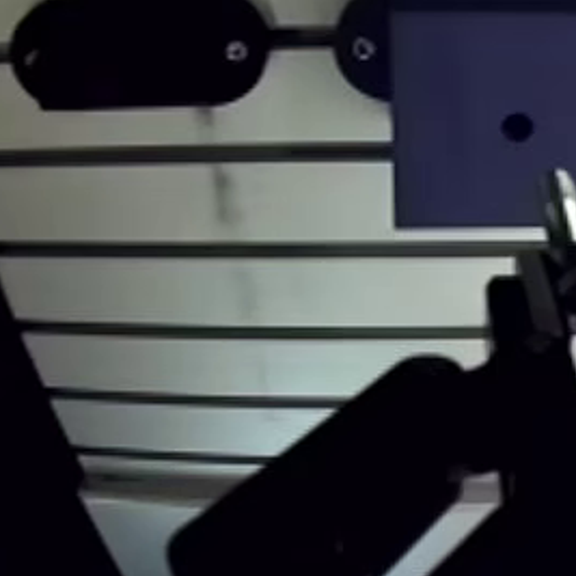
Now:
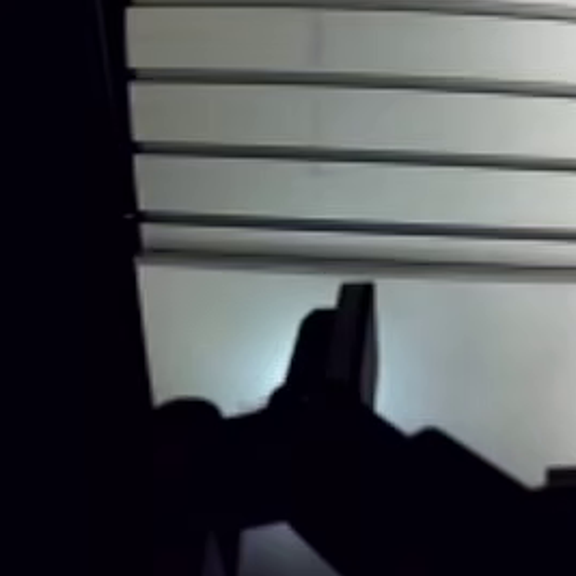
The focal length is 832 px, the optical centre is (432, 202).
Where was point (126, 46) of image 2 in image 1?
[7, 297]
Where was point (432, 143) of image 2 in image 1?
hidden
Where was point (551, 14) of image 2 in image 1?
hidden
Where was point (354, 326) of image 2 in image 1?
on the gripper
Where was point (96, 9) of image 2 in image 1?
out of view
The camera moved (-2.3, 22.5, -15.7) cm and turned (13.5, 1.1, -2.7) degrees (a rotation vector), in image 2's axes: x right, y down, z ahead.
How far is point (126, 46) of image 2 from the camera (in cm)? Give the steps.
Same point in image 1: (7, 297)
Lens distortion: too large to triangulate
Depth ≈ 50.8 cm
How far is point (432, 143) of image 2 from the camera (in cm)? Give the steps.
Same point in image 1: hidden, so can't triangulate
Depth ≈ 53.6 cm
